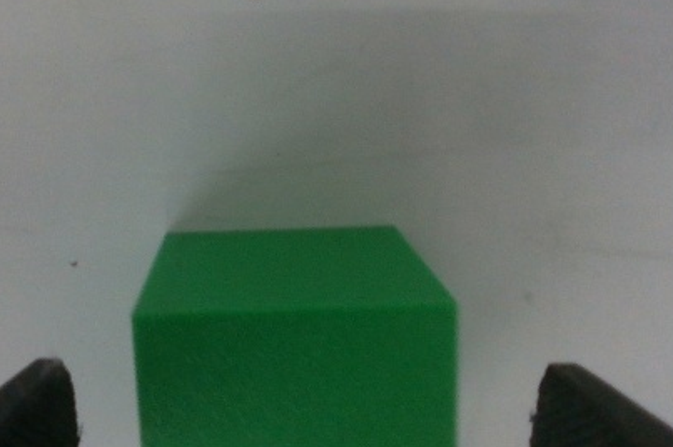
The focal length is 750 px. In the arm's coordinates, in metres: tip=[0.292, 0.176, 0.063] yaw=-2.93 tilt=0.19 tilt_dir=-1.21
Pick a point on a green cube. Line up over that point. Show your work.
Green cube: pixel (294, 366)
Where the gripper would land: (306, 411)
Gap right in the image ≈ -0.002 m
Gap up in the image ≈ 0.008 m
Image right, in the arm's axes = (cos(yaw), sin(yaw)) = (cos(-2.93), sin(-2.93)) = (-0.978, -0.210)
Image up, in the arm's axes = (-sin(yaw), cos(yaw)) = (0.210, -0.978)
Move = gap right · image right + gap up · image up = -0.002 · (-0.978, -0.210) + 0.008 · (0.210, -0.978) = (0.004, -0.007) m
Goal = tip + move = (0.292, 0.176) + (0.004, -0.007) = (0.296, 0.169) m
Distance to move = √(0.004² + (-0.007)²) = 0.008 m
Lined up to begin with (within 0.02 m)? 0.008 < 0.02, so yes
